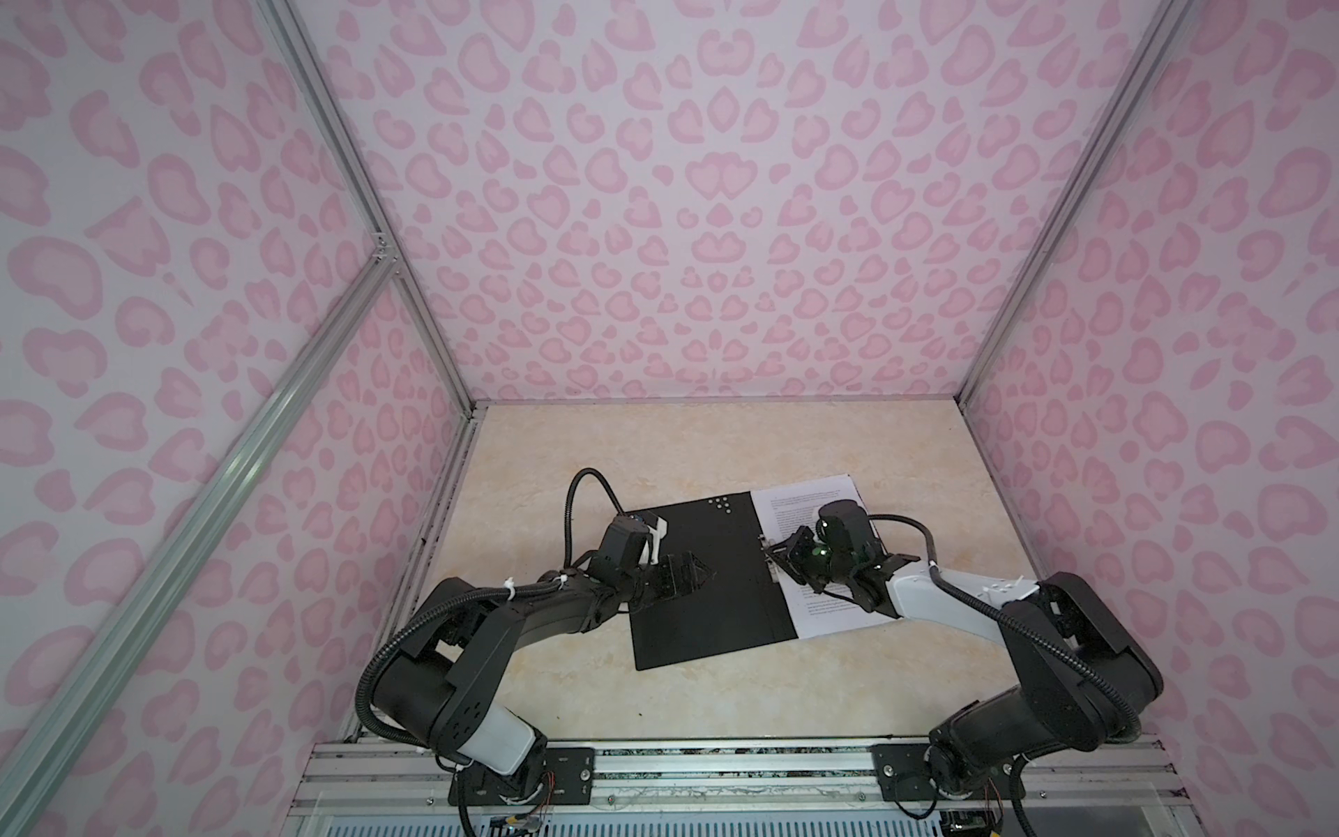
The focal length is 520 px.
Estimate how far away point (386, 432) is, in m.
0.973
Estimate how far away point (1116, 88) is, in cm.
78.5
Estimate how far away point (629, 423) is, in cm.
119.6
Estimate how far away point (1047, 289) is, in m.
1.001
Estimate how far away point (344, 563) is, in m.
0.850
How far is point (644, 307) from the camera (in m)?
1.077
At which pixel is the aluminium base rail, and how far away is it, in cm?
(346, 780), 76.3 cm
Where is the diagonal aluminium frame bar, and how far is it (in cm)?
(172, 545), 55.1 cm
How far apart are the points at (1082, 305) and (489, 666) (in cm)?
106.9
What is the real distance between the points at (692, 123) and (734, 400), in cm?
59.4
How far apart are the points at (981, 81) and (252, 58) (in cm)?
102.2
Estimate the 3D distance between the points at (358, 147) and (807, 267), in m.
0.793
